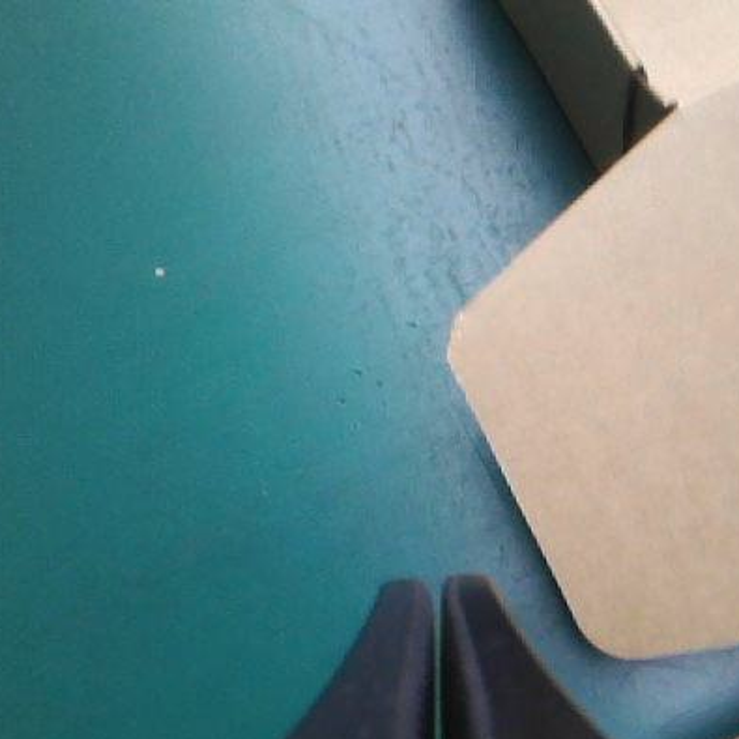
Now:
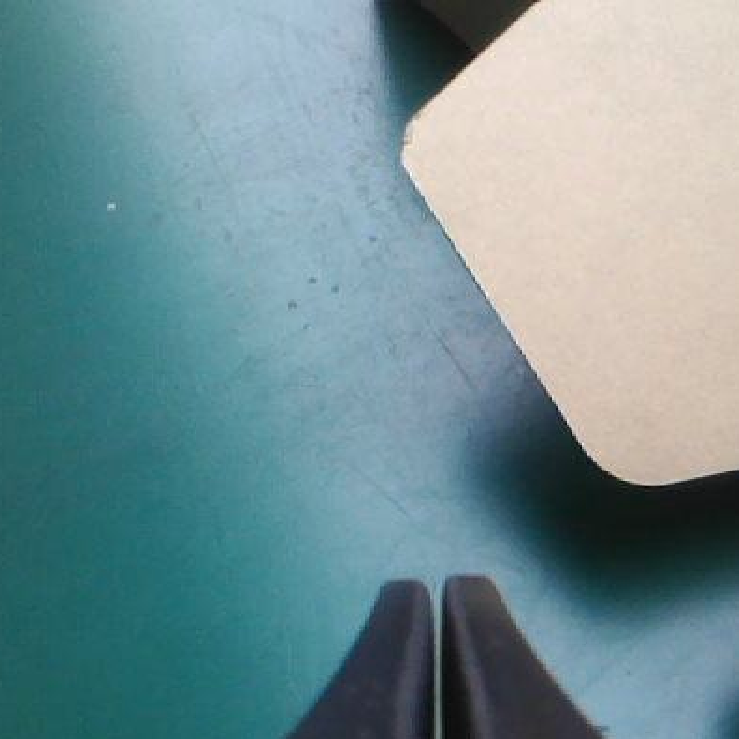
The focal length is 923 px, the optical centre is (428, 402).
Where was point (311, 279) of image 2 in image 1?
[358, 371]
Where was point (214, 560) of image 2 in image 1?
[292, 663]
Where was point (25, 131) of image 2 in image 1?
[65, 162]
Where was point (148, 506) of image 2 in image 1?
[234, 609]
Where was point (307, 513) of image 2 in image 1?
hidden
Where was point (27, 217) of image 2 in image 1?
[85, 279]
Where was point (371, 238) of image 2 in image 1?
[410, 323]
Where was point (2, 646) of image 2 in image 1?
[136, 731]
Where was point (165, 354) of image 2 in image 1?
[232, 451]
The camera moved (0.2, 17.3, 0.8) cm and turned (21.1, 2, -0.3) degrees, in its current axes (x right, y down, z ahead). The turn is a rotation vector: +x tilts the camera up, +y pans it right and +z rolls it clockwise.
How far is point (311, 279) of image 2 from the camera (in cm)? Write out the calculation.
Match in image 1: (358, 371)
Lens distortion: small
Without the rotation = (358, 371) rotated by (-21.1, -2, 0.3) degrees = (319, 723)
Parallax in y = 723 - 279 = 444 px
Pixels from centre = 723 - 402 = 321 px
Depth = (focal length * move down - pixels from centre * move ahead) / parallax = (923 * 17.3 - 321 * 0.8) / 444 = (15967.9 - 256.8) / 444 = 15711.1 / 444 = 35.4 cm
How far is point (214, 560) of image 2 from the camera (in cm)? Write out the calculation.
Match in image 1: (292, 663)
Lens distortion: small
Without the rotation = (292, 663) rotated by (-21.1, -2, 0.3) degrees = (225, 1097)
Parallax in y = 1097 - 560 = 537 px
Pixels from centre = 1097 - 402 = 695 px
Depth = (focal length * move down - pixels from centre * move ahead) / parallax = (923 * 17.3 - 695 * 0.8) / 537 = (15967.9 - 556) / 537 = 15411.9 / 537 = 28.7 cm
